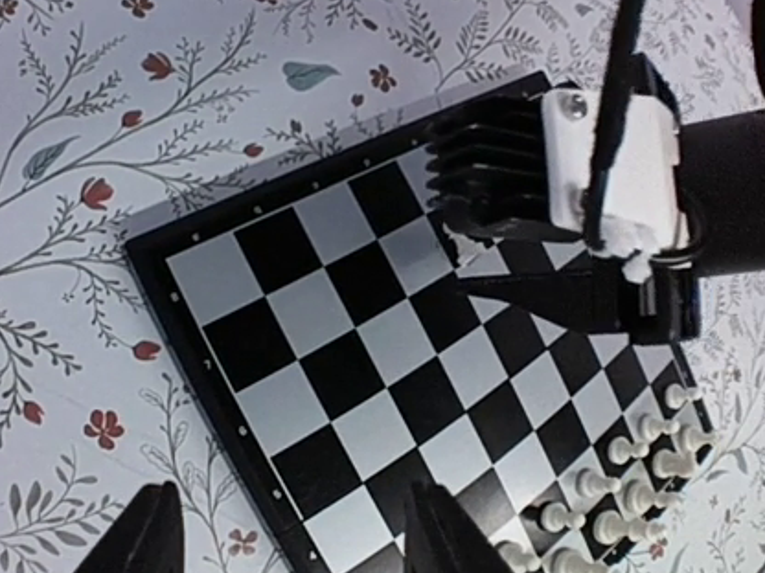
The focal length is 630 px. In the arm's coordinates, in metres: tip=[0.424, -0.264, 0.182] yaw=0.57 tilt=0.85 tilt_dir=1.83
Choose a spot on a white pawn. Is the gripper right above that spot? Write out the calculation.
White pawn: pixel (558, 516)
Going straight down, the gripper lands at: (158, 450)
Gap right in the image ≈ 0.198 m
Gap up in the image ≈ -0.045 m
Image right, in the arm's axes = (cos(yaw), sin(yaw)) = (cos(0.57), sin(0.57)) = (0.842, 0.540)
Image up, in the arm's axes = (-sin(yaw), cos(yaw)) = (-0.540, 0.842)
Move = gap right × image right + gap up × image up = 0.198 × (0.842, 0.540) + (-0.045) × (-0.540, 0.842) = (0.191, 0.069) m
Goal = tip + move = (0.424, -0.264) + (0.191, 0.069) = (0.615, -0.195) m
Distance to move = √(0.191² + 0.069²) = 0.203 m
Lined up (within 0.02 m)? 0.203 ≥ 0.02, so no
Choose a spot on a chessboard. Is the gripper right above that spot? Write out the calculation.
Chessboard: pixel (353, 379)
Going straight down, the gripper lands at: (158, 450)
Gap right in the image ≈ 0.084 m
Gap up in the image ≈ 0.033 m
Image right, in the arm's axes = (cos(yaw), sin(yaw)) = (cos(0.57), sin(0.57)) = (0.842, 0.540)
Image up, in the arm's axes = (-sin(yaw), cos(yaw)) = (-0.540, 0.842)
Move = gap right × image right + gap up × image up = 0.084 × (0.842, 0.540) + 0.033 × (-0.540, 0.842) = (0.053, 0.073) m
Goal = tip + move = (0.424, -0.264) + (0.053, 0.073) = (0.477, -0.191) m
Distance to move = √(0.053² + 0.073²) = 0.090 m
Lined up (within 0.02 m)? 0.090 ≥ 0.02, so no
